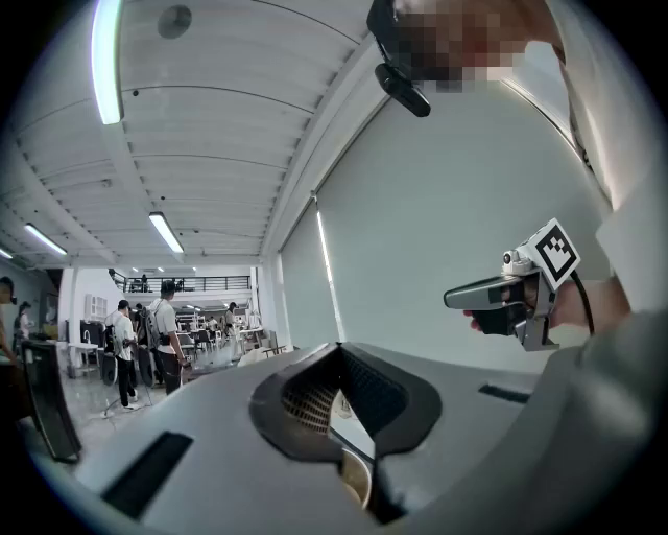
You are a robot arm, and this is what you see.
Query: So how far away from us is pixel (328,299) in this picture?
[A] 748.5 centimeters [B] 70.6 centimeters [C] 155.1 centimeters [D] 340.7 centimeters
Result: C
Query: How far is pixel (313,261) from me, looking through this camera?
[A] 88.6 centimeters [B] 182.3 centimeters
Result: B
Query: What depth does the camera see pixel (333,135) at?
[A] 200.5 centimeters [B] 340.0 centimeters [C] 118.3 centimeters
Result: C
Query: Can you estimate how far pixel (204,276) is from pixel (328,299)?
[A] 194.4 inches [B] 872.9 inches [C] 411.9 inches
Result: A
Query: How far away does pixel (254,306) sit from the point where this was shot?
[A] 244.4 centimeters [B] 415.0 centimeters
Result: B
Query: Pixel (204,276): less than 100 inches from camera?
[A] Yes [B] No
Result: B
